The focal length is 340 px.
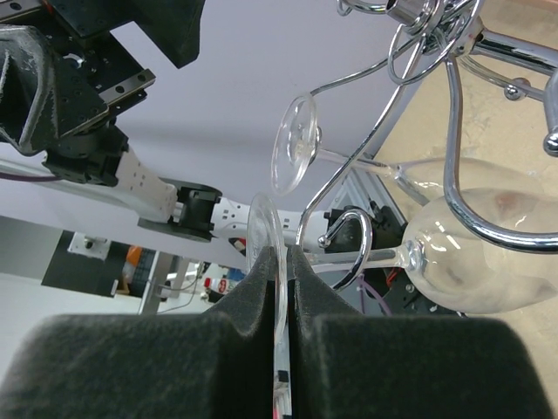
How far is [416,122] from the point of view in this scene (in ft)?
2.187

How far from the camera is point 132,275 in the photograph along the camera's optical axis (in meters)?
3.050

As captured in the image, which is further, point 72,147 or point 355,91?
point 355,91

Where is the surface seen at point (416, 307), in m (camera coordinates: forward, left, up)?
(0.532, -0.205, -0.146)

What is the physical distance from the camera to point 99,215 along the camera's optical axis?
3.382ft

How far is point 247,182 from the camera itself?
0.903 metres

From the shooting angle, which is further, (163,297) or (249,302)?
(163,297)

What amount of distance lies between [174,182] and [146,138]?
278 mm

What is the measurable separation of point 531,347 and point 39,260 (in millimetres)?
3424

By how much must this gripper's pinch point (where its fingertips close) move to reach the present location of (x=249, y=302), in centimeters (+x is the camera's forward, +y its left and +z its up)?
(-6.5, 0.7, -0.6)

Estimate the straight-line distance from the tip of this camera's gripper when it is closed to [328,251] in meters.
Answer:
0.392

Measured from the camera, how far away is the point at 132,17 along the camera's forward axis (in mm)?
251

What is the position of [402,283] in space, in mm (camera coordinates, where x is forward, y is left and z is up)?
(569, -196, -115)

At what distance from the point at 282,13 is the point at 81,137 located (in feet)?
1.550

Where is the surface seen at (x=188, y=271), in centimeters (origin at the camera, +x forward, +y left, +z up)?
(139.2, 39.0, -23.1)

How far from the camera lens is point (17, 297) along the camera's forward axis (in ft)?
8.216

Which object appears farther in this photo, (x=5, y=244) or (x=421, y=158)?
(x=5, y=244)

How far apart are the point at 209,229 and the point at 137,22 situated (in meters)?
0.362

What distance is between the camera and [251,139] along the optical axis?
806 mm

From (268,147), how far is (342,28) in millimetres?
302

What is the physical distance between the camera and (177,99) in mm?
728

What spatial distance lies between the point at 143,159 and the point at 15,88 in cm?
69.1

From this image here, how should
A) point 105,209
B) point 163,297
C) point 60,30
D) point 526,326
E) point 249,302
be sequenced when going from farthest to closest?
point 163,297, point 105,209, point 526,326, point 60,30, point 249,302

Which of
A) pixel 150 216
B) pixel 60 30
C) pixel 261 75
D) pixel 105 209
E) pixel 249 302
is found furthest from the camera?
pixel 105 209

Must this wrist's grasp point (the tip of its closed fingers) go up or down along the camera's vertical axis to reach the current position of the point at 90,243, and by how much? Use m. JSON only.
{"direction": "down", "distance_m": 0.083}

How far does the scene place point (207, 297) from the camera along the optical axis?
4.559 ft

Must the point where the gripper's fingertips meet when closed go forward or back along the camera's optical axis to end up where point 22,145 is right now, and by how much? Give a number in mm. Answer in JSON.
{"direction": "forward", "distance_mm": 44}
